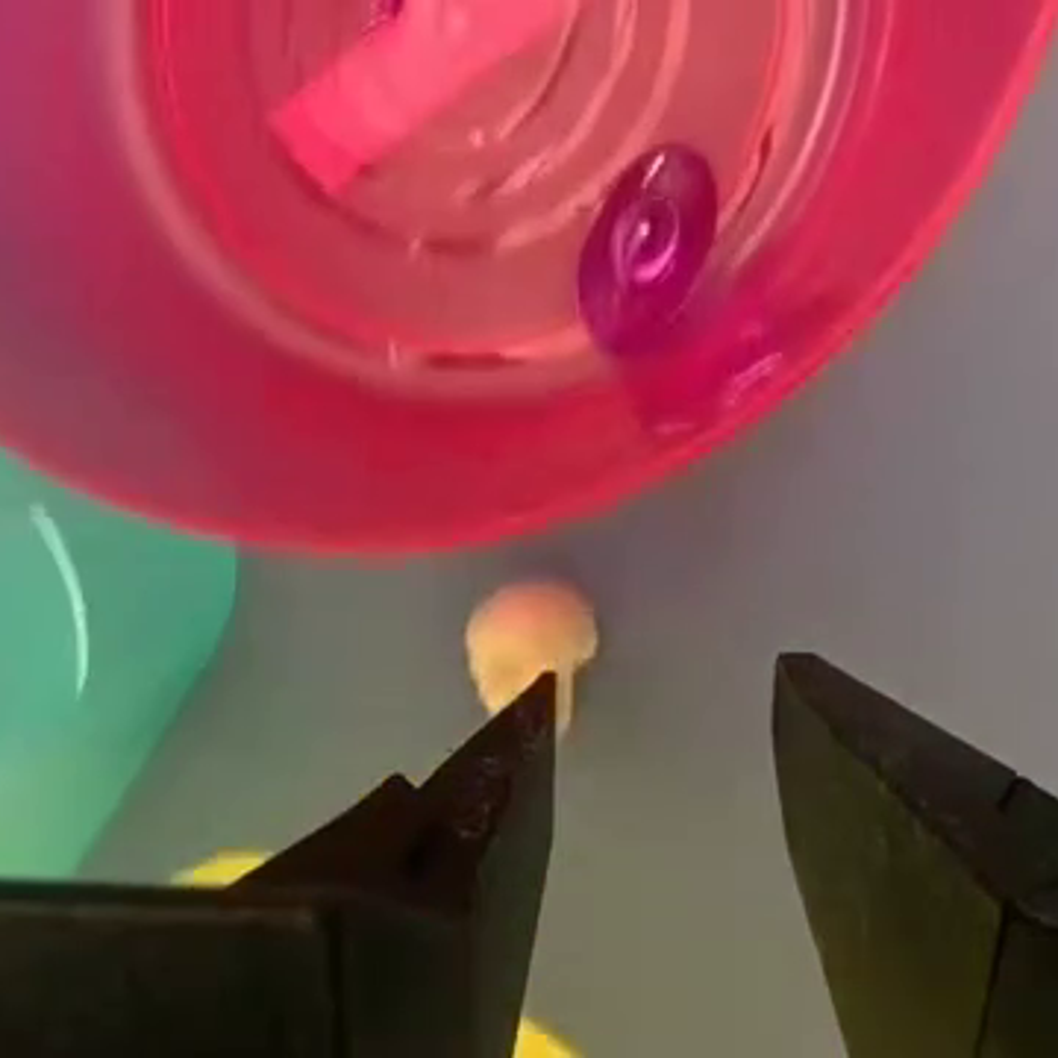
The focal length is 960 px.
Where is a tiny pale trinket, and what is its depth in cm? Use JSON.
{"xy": [533, 624], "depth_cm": 12.5}
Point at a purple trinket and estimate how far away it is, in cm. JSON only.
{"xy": [653, 239], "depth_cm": 11.6}
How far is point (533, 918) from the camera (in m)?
0.08
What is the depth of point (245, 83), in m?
0.12
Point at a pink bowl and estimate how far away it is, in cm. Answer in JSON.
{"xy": [368, 265], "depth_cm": 12.2}
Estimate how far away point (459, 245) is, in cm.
12.0
